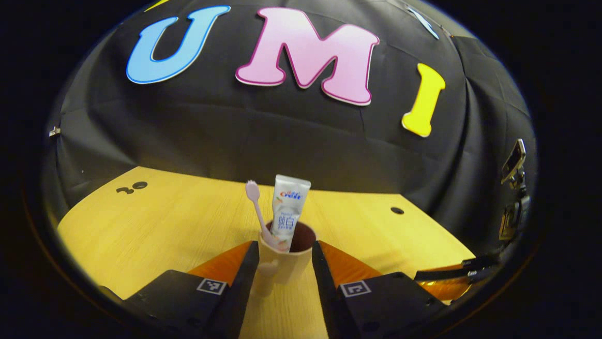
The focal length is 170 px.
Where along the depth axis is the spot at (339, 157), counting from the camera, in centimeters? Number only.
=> 47
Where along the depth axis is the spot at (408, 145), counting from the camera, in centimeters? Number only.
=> 50
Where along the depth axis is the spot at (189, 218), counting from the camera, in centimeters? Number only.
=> 28
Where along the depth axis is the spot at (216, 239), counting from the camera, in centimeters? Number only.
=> 25
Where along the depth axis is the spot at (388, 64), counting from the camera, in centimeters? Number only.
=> 36
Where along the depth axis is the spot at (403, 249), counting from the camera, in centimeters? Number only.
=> 28
